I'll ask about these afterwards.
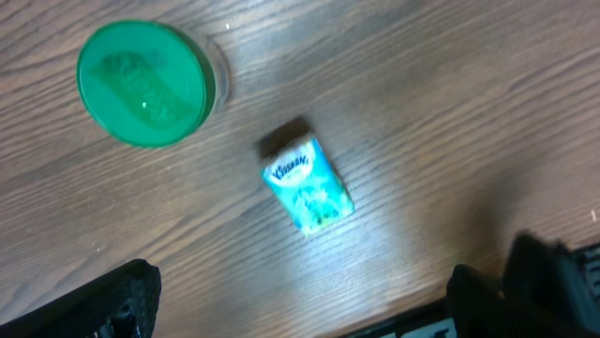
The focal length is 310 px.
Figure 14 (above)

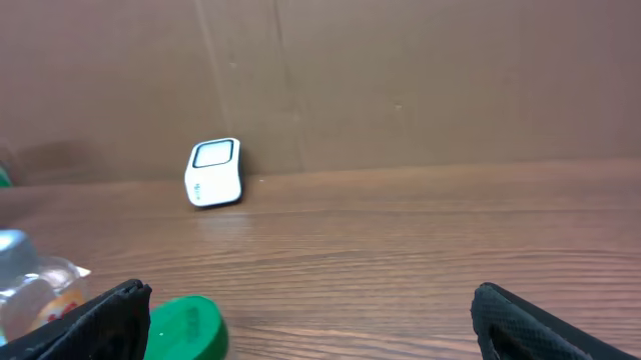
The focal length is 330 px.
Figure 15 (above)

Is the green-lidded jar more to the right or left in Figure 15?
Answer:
Left.
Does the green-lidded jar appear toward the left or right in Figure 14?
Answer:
Left.
